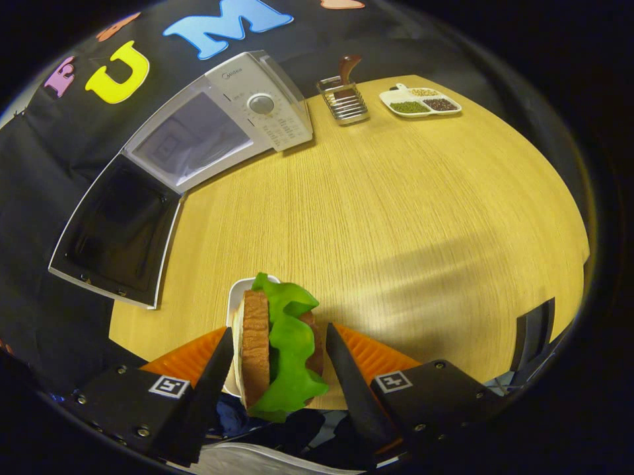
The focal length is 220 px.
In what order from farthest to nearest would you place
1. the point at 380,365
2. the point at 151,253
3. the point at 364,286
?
the point at 151,253 → the point at 364,286 → the point at 380,365

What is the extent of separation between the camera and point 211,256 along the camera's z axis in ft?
1.037

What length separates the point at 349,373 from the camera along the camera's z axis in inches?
3.49

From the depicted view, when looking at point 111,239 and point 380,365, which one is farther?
point 111,239

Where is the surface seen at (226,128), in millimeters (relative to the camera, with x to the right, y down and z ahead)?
(-182, -271, 368)

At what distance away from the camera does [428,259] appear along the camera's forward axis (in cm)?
20.0

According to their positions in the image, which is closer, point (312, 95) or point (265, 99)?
point (265, 99)

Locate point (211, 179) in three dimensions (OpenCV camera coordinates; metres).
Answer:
(-0.253, -0.167, 0.453)

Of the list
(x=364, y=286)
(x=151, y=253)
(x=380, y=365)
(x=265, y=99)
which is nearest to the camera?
(x=380, y=365)

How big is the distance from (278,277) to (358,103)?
367 millimetres

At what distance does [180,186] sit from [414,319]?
1.829ft

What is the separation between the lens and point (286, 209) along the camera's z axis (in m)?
0.307

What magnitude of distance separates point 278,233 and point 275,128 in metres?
0.216

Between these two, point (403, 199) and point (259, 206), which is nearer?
point (403, 199)

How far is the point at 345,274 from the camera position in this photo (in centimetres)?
22.7

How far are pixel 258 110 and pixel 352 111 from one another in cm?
17.4

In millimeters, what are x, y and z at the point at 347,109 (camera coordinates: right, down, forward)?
(69, -271, 328)

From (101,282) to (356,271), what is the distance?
1.264 ft

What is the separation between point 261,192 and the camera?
13.82 inches

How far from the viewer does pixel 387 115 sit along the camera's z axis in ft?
1.112

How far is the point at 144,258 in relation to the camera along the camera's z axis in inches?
12.01

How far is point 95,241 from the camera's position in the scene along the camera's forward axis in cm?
20.7

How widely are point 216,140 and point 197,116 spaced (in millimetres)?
83
